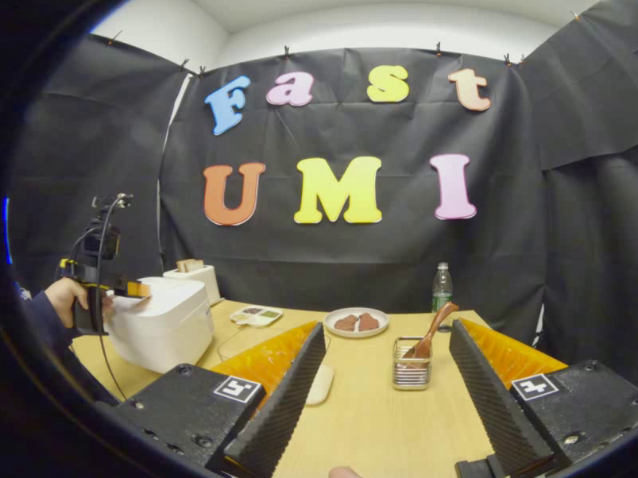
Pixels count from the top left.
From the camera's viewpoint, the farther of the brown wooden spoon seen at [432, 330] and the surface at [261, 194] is the surface at [261, 194].
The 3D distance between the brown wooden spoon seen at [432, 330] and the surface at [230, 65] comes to 64.3 in.
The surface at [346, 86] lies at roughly 37.9 in from the camera.
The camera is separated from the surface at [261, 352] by 4.5 in.
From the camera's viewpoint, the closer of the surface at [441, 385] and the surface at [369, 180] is the surface at [441, 385].
